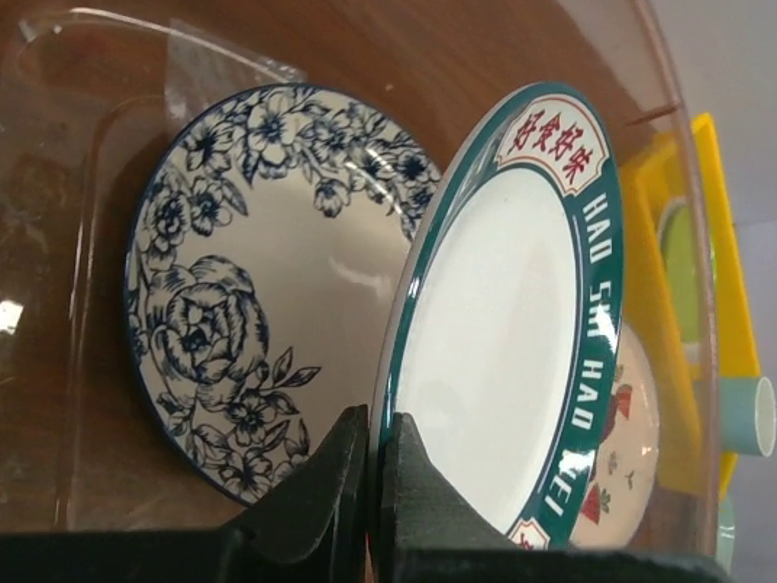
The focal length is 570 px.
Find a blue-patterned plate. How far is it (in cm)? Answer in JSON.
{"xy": [283, 203], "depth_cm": 28.1}
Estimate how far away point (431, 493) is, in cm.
8.9
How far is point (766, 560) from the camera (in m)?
0.785
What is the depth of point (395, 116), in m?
0.356
